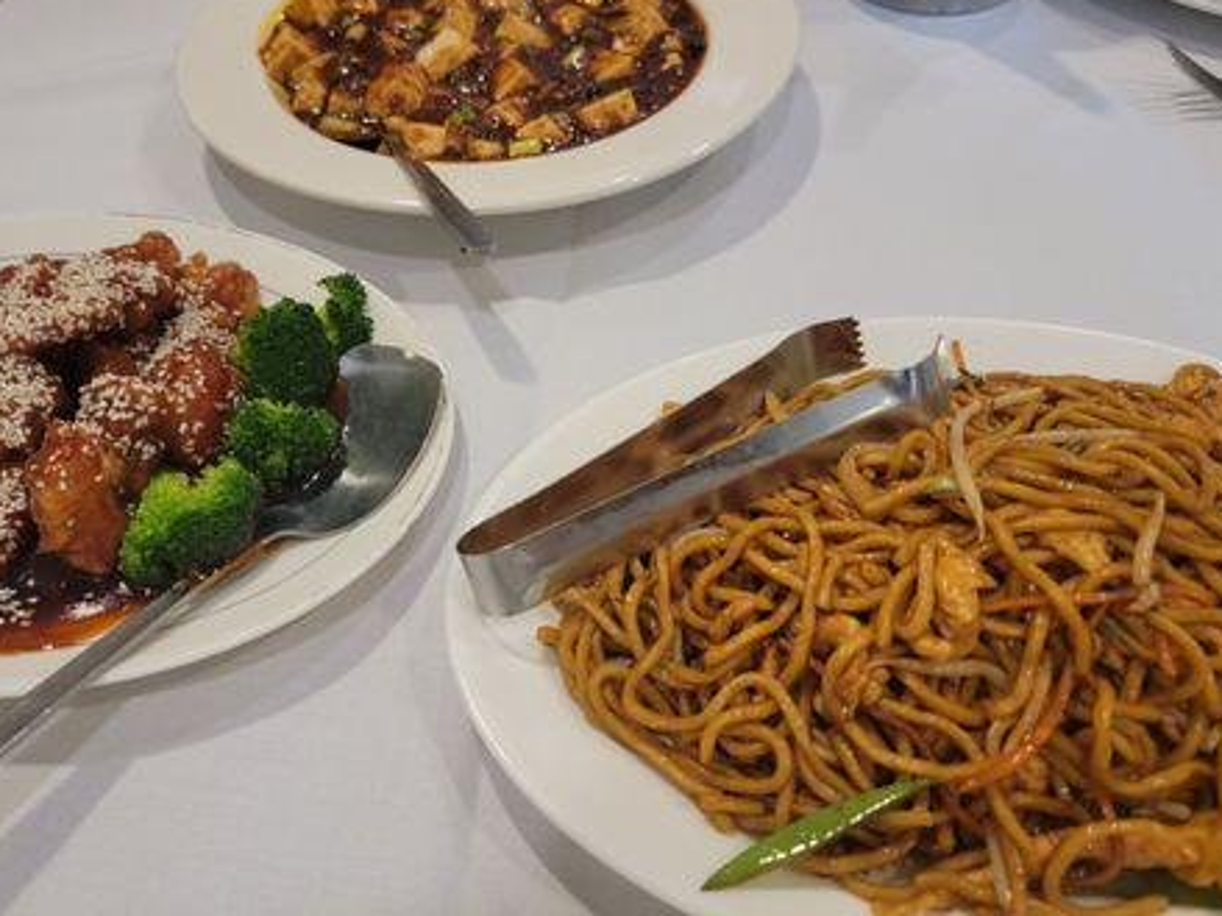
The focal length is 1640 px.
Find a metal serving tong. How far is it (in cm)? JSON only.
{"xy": [694, 471], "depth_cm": 45.9}
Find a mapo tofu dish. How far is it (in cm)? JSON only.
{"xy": [482, 51], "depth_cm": 72.7}
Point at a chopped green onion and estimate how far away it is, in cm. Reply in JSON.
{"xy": [811, 833], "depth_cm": 40.8}
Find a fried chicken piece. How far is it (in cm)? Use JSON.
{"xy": [76, 304], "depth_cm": 55.0}
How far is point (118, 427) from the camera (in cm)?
51.9
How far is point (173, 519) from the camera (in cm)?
48.2
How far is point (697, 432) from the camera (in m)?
0.496
